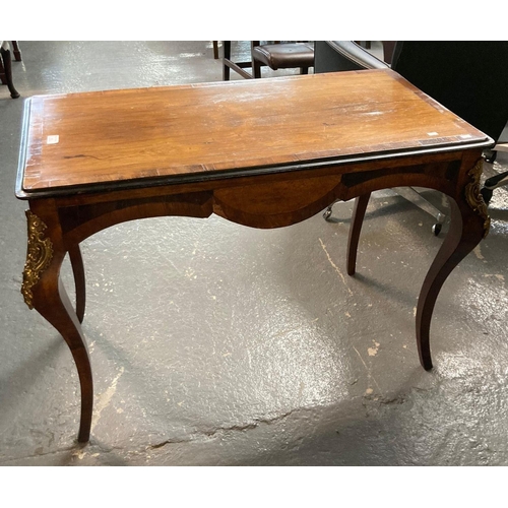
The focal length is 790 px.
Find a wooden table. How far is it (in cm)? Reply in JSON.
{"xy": [236, 172], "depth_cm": 177.4}
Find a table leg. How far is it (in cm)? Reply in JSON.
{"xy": [58, 304], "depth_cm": 185.8}
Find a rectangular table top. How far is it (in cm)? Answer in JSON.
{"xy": [228, 131], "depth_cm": 192.5}
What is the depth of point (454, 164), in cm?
194.1
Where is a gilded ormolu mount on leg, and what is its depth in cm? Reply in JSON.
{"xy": [35, 256], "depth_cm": 176.4}
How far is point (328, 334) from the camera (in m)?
2.508
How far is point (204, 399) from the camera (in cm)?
228.0
